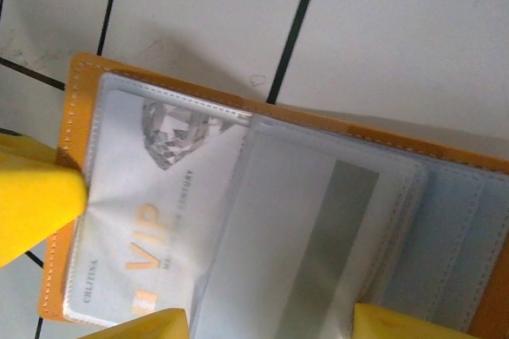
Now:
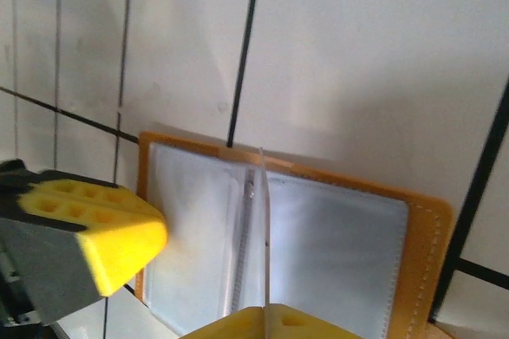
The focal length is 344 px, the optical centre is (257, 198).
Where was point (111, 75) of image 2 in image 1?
[88, 22]
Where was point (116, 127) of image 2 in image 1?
hidden
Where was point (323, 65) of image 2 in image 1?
[416, 41]
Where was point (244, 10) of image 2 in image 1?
out of view
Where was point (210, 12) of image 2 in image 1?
out of view
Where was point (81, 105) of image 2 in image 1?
[34, 55]
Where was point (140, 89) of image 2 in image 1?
[133, 44]
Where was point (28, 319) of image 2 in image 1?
out of view
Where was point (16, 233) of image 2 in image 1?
out of view
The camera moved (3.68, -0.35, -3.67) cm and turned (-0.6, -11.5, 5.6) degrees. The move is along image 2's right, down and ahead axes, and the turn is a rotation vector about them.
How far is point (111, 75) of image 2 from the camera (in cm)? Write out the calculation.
Same point in image 1: (88, 22)
Lens distortion: small
Without the rotation = (88, 22) rotated by (0.6, 11.5, -5.6) degrees = (151, 44)
Shift in x = 151 - 111 = 40 px
Pixels from centre = 151 - 257 = -106 px
Depth = (focal length * move right - pixels from centre * move ahead) / shift = (344 * 3.68 - (-106) * (-3.67)) / 40 = (1265.92 - 389.02) / 40 = 876.9 / 40 = 21.9 cm
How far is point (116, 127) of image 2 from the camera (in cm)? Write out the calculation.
Same point in image 1: hidden, so can't triangulate
Depth by eye: about 22.1 cm
